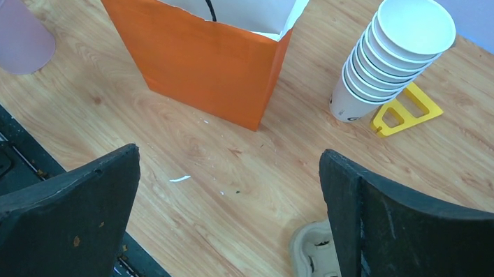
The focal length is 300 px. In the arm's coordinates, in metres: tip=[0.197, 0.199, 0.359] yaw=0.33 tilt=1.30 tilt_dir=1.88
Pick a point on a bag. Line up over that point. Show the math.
Bag: at (209, 61)
Where the gripper would land: (226, 217)
Offset right in the picture ≈ -0.023 m
Offset up in the picture ≈ 0.156 m
Picture right, in the arm's axes = (cos(yaw), sin(yaw)) = (cos(0.33), sin(0.33)) = (0.946, 0.324)
Picture up, in the arm's axes = (-sin(yaw), cos(yaw)) = (-0.324, 0.946)
Move = offset right · picture right + offset up · picture up = -0.023 · (0.946, 0.324) + 0.156 · (-0.324, 0.946) = (-0.072, 0.140) m
Goal = tip + move = (0.197, 0.199) + (-0.072, 0.140) = (0.125, 0.339) m
Length of the move = √((-0.072)² + 0.140²) = 0.157 m
Lined up before the move (within 0.02 m)? 0.157 ≥ 0.02, so no
